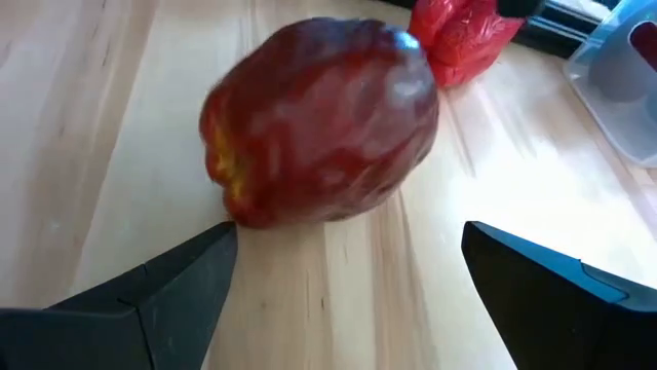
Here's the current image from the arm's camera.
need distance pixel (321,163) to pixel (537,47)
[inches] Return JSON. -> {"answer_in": 13.6}
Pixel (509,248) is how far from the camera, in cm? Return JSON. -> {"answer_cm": 8.5}
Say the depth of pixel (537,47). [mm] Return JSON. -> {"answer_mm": 333}
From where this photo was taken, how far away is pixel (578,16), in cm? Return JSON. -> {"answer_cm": 32.4}
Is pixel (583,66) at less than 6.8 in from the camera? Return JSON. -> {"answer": false}
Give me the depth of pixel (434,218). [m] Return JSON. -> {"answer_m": 0.171}
